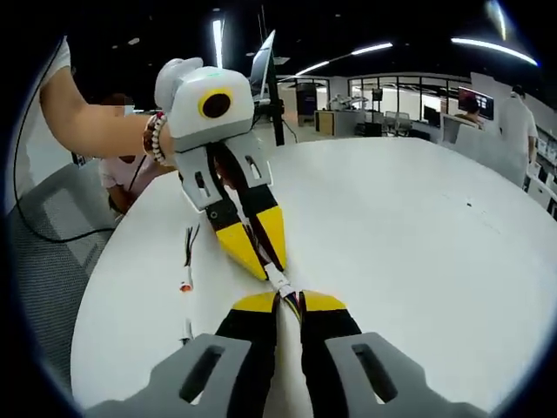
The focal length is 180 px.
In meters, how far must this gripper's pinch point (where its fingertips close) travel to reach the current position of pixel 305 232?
0.073

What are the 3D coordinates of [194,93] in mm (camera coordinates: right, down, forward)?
(-66, -87, 102)

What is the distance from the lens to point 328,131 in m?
4.493

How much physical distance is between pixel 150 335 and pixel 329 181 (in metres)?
0.312

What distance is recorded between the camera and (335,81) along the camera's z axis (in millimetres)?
5128

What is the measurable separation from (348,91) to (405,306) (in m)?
7.083

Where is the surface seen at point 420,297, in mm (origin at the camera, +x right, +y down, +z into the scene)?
(107, 67, 104)

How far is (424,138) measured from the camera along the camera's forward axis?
2.854 m

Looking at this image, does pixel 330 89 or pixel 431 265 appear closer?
pixel 431 265

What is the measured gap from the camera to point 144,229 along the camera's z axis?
0.722 ft

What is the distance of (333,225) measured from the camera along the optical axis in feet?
0.640

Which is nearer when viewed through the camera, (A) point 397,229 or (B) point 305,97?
(A) point 397,229

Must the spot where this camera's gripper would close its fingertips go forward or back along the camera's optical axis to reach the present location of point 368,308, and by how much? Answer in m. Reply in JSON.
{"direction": "back", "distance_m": 0.019}

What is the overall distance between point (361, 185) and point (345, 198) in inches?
2.29

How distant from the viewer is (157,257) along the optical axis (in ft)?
0.557

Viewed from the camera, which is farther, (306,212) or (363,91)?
(363,91)

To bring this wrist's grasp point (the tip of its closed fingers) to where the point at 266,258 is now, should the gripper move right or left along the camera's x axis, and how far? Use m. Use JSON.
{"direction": "left", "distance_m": 0.026}

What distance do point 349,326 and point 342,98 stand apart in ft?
19.682

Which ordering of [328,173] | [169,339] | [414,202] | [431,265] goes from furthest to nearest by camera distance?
[328,173] → [414,202] → [431,265] → [169,339]

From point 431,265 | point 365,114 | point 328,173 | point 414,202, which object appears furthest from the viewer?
point 365,114

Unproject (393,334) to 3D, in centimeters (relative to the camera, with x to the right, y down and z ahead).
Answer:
(7.3, 8.2, 8.7)

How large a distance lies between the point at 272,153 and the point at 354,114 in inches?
190.05

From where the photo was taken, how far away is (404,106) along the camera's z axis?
3862 mm

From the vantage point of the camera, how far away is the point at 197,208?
131 millimetres

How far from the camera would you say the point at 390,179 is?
291 millimetres

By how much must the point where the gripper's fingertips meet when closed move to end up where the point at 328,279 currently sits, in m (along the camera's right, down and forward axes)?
(0.023, -0.002, 0.010)

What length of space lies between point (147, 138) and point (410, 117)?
5.798 meters
